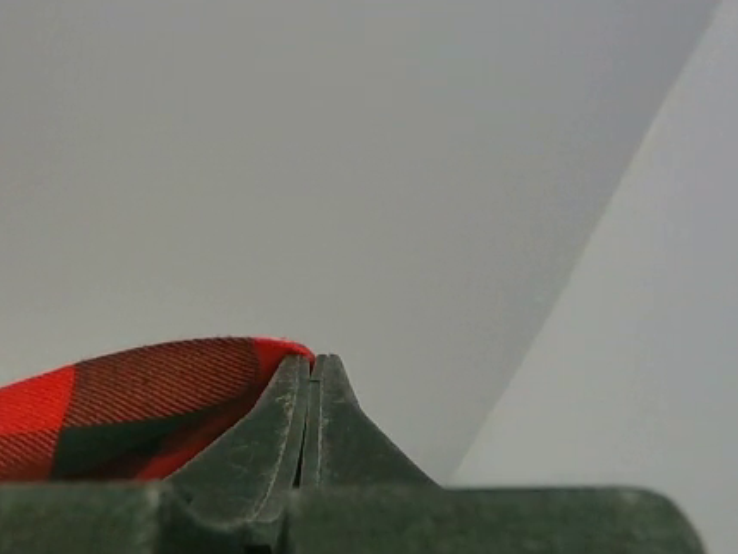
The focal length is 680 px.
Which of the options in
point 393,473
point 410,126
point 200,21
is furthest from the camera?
point 410,126

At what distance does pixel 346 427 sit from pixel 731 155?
16.02 inches

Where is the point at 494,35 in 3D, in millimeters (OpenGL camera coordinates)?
(80, 154, -435)

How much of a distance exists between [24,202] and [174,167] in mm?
106

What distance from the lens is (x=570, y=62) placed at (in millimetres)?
455

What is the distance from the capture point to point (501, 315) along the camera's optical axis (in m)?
0.592

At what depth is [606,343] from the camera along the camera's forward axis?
51.7 cm

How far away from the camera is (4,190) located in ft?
1.454

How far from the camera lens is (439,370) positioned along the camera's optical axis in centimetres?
62.5

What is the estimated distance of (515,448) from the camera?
62.6 cm

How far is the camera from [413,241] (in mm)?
525

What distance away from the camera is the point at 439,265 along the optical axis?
54.5 cm

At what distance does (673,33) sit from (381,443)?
450 mm

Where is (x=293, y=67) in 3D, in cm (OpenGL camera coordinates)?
(-4.8, 13.2, -42.4)

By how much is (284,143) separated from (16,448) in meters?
0.348

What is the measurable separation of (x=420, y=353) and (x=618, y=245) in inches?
7.58

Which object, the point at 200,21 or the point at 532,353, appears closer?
the point at 200,21

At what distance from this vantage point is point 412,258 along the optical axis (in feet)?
1.760

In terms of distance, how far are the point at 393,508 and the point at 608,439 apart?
0.512 meters

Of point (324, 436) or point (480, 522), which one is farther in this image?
point (324, 436)

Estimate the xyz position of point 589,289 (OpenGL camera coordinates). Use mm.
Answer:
(175, -10, -546)

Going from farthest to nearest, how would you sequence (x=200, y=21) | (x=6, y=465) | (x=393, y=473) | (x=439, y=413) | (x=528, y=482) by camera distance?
(x=439, y=413)
(x=528, y=482)
(x=200, y=21)
(x=6, y=465)
(x=393, y=473)

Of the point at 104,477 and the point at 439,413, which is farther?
the point at 439,413
